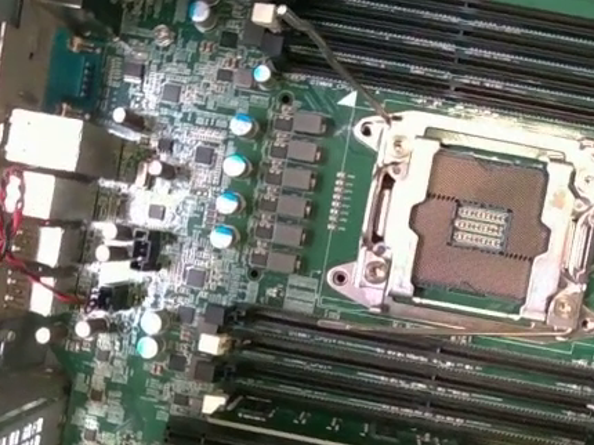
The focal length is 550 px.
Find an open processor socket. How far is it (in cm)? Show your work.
Location: (473, 223)
Endpoints: (368, 206), (593, 248)
Size in the image = sqrt((593 - 368)^2 + (248 - 206)^2) = 229 px
True size: about 8.3 cm
Depth = focal length * true size / size in the image = 550 * 8.3 / 229 = 19.9 cm
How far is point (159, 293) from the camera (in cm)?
20.8
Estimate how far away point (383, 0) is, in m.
0.199
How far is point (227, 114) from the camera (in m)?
0.206
